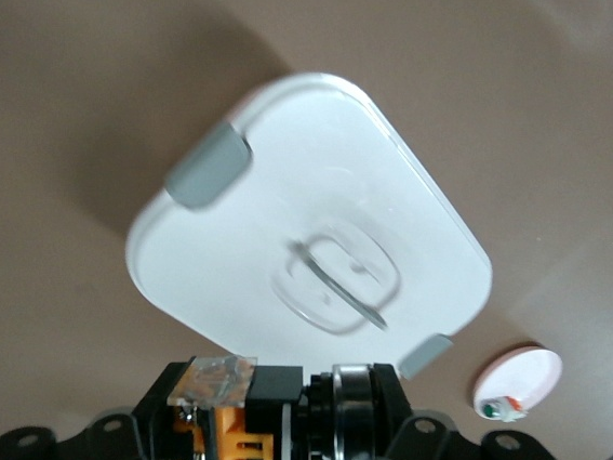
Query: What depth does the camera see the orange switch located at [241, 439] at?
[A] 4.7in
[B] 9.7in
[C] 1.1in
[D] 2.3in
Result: [A]
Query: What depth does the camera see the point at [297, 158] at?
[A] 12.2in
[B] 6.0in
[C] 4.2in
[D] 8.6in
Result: [A]
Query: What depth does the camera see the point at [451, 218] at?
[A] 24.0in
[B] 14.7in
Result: [B]
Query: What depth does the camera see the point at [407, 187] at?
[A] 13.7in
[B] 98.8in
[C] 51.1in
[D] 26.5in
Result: [A]
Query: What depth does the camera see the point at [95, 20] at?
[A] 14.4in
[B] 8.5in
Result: [A]
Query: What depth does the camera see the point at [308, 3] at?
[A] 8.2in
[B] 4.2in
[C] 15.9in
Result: [C]
